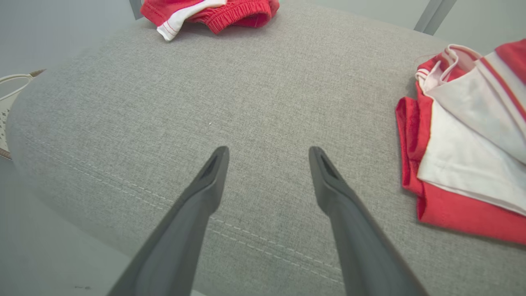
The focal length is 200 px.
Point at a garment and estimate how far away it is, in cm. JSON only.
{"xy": [220, 13], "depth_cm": 23.0}
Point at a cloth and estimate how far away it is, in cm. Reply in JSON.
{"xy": [470, 165], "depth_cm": 14.0}
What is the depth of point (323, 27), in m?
0.29
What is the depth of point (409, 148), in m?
0.16
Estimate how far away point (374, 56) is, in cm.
25.1
